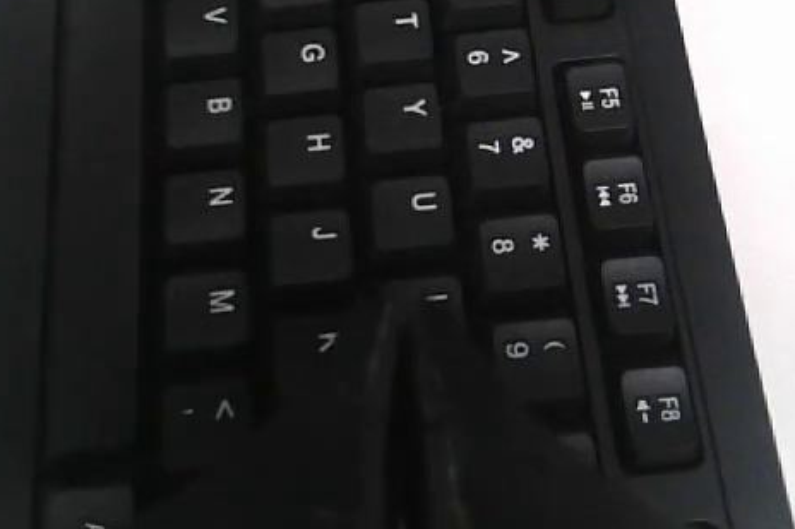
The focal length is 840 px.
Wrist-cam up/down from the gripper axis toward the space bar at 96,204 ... up
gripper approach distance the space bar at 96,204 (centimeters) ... 4.4
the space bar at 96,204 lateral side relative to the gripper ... left
